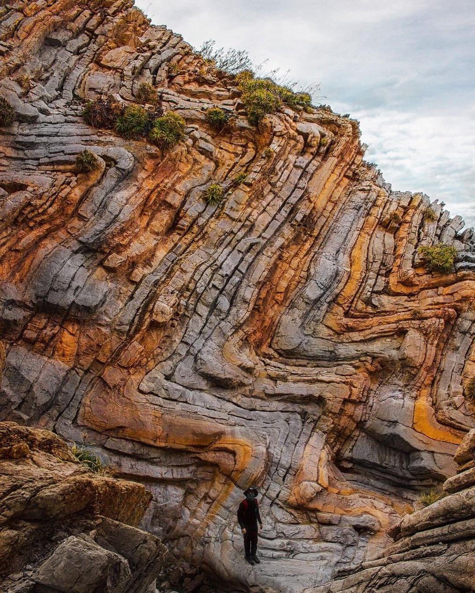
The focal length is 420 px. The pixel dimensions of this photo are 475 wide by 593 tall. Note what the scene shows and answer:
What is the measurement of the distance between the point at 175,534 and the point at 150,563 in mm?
4428

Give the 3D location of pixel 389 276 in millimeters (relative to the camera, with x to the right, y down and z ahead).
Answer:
(6762, -894, 18703)

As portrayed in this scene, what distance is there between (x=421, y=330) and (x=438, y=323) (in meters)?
0.71

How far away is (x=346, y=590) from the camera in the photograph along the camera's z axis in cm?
817

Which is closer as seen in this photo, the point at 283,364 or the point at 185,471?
the point at 185,471

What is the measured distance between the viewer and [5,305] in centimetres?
1319

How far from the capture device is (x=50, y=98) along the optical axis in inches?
738

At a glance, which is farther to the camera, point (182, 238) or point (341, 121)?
point (341, 121)

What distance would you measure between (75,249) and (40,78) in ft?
33.6

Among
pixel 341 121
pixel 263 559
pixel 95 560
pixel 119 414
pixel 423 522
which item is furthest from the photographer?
pixel 341 121

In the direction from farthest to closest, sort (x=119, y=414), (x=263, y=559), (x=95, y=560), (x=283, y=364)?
(x=283, y=364) > (x=119, y=414) > (x=263, y=559) > (x=95, y=560)

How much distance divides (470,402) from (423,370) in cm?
180

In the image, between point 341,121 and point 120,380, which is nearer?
point 120,380

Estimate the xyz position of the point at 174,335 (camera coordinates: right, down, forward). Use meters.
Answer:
(-2.34, 1.44, 15.54)

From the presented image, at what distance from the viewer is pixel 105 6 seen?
23766 millimetres

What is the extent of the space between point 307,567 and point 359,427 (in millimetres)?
5345

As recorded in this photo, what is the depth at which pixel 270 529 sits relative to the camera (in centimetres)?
1219

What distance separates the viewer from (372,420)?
14883 millimetres

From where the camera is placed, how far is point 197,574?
11.6 meters

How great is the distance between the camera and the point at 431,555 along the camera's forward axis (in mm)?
7535

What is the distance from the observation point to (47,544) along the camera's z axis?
6.88 meters

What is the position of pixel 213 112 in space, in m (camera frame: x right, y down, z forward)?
(-1.15, -8.87, 20.19)

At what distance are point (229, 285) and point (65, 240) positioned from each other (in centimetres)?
633
